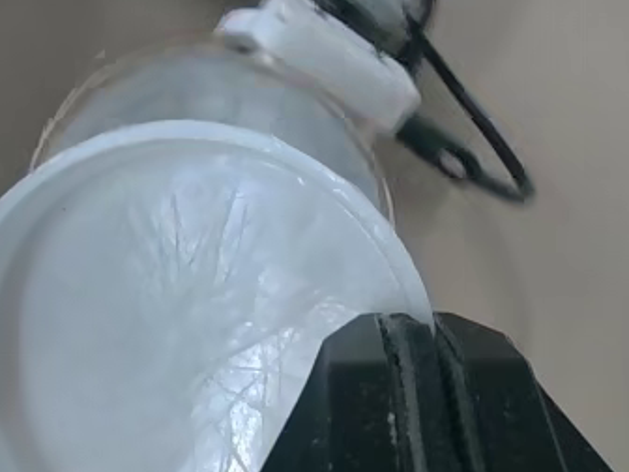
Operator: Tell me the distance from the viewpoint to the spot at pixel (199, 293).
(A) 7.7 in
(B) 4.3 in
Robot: B
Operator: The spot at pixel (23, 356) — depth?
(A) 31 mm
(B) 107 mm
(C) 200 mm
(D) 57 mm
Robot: B
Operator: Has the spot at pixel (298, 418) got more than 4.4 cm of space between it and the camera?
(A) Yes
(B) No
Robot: A
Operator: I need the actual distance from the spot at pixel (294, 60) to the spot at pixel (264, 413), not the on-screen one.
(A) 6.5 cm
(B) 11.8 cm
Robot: B
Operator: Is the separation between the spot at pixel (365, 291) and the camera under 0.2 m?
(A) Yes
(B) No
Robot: A
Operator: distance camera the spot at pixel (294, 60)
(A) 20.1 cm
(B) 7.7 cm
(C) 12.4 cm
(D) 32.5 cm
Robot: A
